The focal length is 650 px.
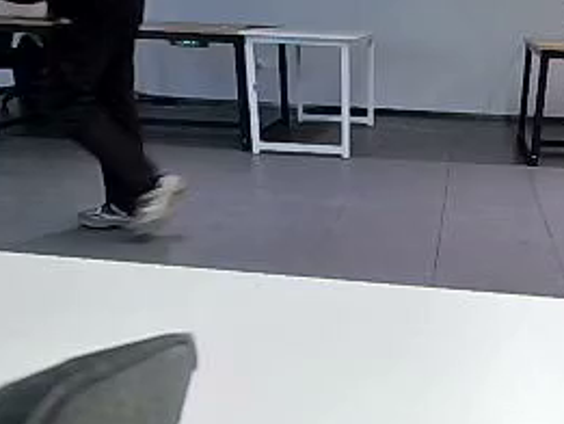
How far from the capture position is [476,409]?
10.11 inches

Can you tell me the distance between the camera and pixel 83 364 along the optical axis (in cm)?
7.8

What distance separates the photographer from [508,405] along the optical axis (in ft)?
0.84

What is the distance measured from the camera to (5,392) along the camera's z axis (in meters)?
0.07

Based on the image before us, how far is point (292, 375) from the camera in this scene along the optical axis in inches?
11.62

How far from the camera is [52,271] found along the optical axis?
420mm

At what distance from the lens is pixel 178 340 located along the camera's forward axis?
0.325 feet

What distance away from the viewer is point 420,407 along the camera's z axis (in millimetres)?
263

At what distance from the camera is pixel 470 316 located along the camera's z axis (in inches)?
12.98
